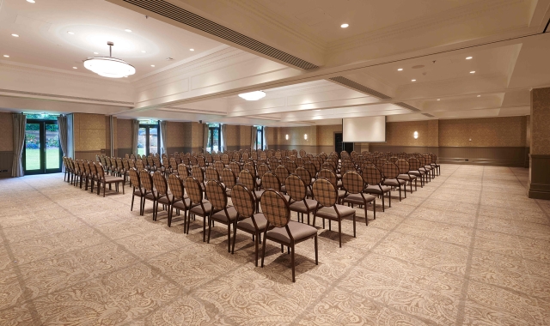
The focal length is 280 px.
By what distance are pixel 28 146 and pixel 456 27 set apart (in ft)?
53.4

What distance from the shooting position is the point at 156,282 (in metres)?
2.93

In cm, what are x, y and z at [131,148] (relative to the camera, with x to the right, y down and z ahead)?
(-833, -83, 1609)

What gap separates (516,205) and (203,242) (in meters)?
6.86

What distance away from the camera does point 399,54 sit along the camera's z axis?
179 inches

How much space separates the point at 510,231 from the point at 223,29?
17.7ft

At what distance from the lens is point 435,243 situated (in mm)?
4004

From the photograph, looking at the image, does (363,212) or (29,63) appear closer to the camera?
(363,212)

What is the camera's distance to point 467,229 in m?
4.60

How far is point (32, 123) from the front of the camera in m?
12.6

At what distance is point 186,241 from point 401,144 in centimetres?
1797

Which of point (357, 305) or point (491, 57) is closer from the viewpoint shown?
point (357, 305)

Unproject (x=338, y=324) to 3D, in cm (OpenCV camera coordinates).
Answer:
(51, 131, 224)

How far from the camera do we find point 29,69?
26.9 ft

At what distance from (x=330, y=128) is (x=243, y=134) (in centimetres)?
706

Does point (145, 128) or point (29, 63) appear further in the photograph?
point (145, 128)

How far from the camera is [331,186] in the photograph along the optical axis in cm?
388

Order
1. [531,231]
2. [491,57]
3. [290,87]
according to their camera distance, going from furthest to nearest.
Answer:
1. [290,87]
2. [491,57]
3. [531,231]

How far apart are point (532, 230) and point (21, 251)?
302 inches

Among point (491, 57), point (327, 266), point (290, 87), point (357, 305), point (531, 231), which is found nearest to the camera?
point (357, 305)

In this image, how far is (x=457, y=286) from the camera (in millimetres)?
2828

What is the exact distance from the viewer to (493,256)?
3533 millimetres

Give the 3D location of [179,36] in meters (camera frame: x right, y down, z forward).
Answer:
(-2.04, -2.70, 5.88)
